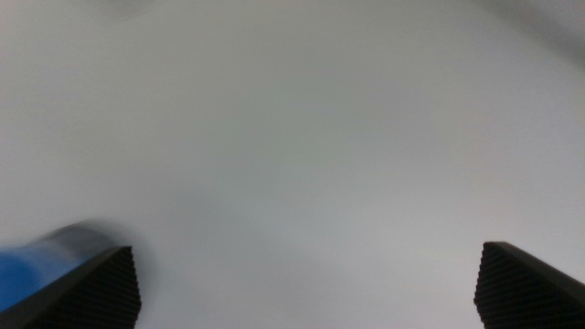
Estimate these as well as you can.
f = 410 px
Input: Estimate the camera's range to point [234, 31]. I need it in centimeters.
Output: That's 31.4 centimeters.
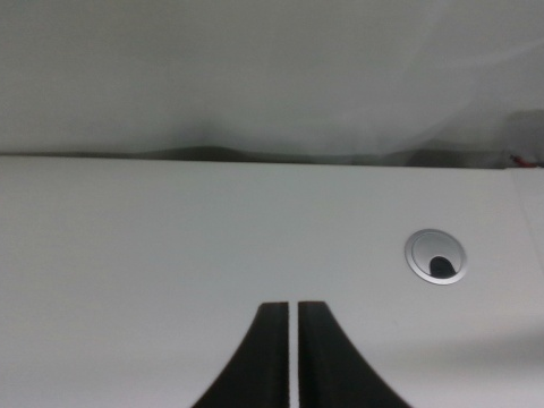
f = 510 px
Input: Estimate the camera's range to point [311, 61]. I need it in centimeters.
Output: That's 43.8 centimeters.
